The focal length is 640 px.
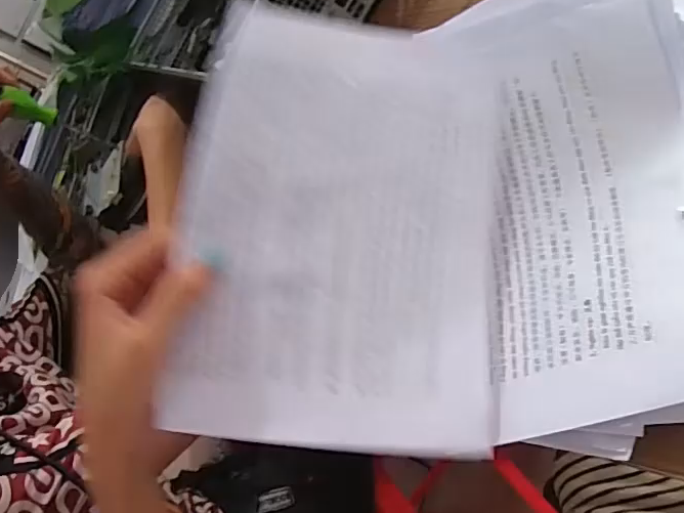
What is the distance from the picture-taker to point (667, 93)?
0.894 ft

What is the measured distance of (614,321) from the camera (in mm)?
254

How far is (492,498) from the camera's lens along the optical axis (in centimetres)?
108.8

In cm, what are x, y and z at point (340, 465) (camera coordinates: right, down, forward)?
(-1.1, 22.1, 66.3)

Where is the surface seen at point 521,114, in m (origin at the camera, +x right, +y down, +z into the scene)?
(0.091, -0.075, 0.317)

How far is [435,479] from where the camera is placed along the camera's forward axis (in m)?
1.152

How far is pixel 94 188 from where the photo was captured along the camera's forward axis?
733 millimetres

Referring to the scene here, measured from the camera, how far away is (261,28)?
12.83 inches

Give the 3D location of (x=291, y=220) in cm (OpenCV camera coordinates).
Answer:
(-2.4, -1.7, 29.7)

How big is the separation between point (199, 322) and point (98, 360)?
5.0cm

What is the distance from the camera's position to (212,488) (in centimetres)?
73.7

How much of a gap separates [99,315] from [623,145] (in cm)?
25.7

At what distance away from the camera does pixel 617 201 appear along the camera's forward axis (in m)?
0.278

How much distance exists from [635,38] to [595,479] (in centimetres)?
38.6

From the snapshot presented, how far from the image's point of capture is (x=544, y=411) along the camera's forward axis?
266mm

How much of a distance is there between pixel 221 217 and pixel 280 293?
4.5 cm
